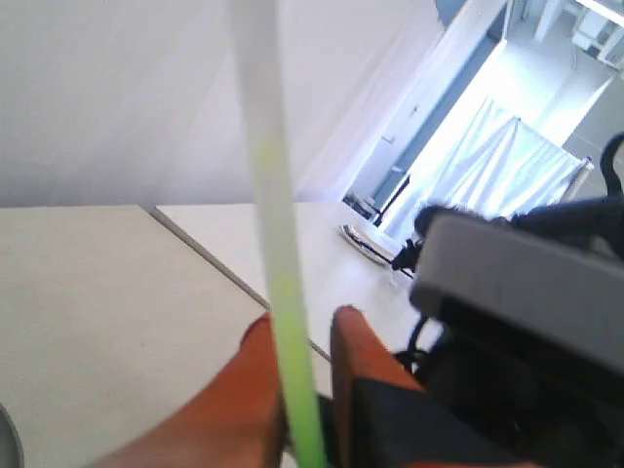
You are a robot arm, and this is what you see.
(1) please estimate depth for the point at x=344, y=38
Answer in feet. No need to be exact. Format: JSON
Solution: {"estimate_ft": 5}
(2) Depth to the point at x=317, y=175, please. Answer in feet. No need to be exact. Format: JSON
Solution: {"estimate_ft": 7}
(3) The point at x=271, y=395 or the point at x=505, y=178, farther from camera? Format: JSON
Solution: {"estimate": "point at x=505, y=178"}
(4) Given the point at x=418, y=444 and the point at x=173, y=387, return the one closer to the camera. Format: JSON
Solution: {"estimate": "point at x=418, y=444"}
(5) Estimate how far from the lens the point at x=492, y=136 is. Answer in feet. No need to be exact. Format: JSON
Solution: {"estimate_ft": 12}
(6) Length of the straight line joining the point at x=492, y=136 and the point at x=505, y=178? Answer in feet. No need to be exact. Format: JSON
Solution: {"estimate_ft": 1}
